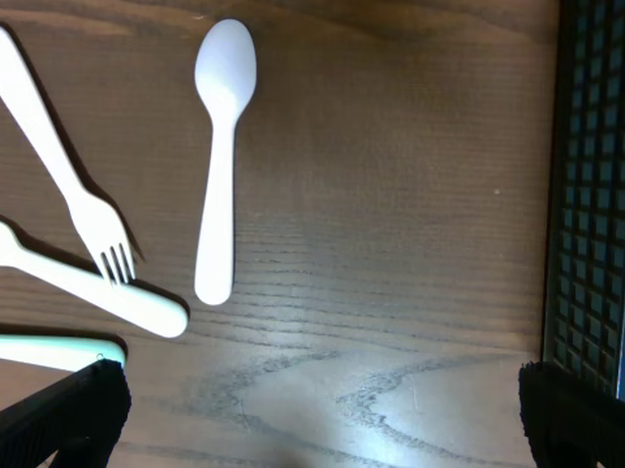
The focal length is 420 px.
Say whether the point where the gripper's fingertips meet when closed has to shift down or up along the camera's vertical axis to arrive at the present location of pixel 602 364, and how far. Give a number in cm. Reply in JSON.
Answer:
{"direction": "down", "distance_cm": 2.5}

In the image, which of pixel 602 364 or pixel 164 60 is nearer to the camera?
pixel 602 364

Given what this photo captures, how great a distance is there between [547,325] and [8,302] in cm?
32.4

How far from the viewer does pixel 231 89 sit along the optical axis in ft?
0.76

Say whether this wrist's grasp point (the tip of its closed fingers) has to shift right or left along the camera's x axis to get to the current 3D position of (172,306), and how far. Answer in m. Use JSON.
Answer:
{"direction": "left", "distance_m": 0.083}

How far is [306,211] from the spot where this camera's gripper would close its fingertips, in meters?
0.16

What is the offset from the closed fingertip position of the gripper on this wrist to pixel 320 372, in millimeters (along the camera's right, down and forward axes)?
(5, 51, 164)

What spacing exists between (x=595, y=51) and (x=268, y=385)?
0.25m

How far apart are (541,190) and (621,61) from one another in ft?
0.28

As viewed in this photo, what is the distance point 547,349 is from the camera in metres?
0.24

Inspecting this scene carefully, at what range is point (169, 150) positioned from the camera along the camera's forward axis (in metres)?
0.24

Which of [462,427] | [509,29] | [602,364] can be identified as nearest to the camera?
[602,364]

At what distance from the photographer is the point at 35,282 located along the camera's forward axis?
0.26 meters

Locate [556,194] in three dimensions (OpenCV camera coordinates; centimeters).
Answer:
(13.6, -2.2, 23.2)

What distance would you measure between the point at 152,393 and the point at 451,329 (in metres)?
0.19

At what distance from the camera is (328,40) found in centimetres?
23.3

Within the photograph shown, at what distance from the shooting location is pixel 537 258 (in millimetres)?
247

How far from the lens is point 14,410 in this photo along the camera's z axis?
0.07 meters

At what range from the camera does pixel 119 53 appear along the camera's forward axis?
237 mm

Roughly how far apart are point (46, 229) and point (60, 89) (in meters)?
0.08

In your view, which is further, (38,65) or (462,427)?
(462,427)

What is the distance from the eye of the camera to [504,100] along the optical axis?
0.23 meters

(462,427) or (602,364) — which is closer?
(602,364)

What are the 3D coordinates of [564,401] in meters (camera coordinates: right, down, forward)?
(0.047, 0.031, 0.077)

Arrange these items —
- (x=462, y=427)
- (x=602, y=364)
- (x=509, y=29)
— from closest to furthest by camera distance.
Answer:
(x=602, y=364) → (x=509, y=29) → (x=462, y=427)

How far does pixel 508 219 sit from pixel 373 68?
4.59 inches

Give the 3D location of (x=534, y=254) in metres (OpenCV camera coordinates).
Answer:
(0.131, 0.012, 0.246)
